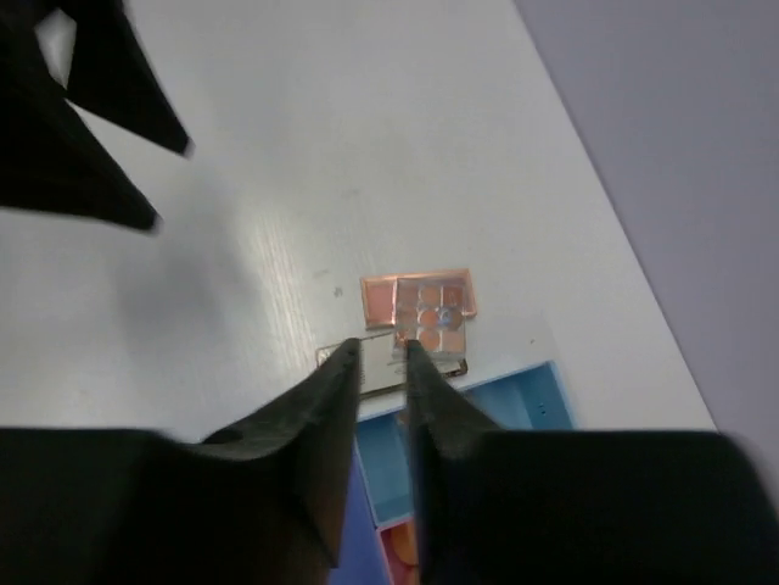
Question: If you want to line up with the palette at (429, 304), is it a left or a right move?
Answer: right

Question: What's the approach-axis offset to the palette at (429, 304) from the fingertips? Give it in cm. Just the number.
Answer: 19.2

